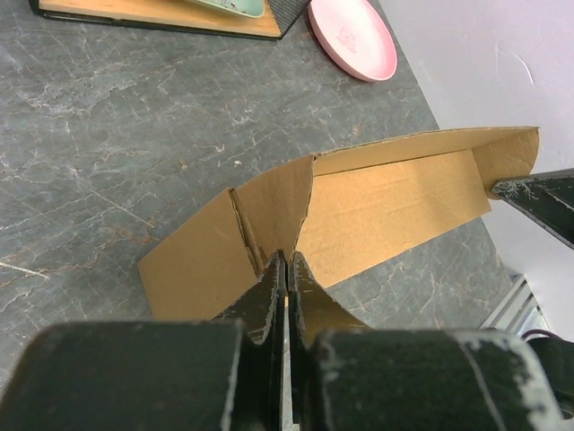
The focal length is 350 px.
Operator: Test item: indicate whether the paper box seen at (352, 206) is located left or right of the gripper.
Robot: Right
Operator: How much does the wrist need to advance for the fingertips to be even with the paper box, in centimetres?
Robot: About 5.9 centimetres
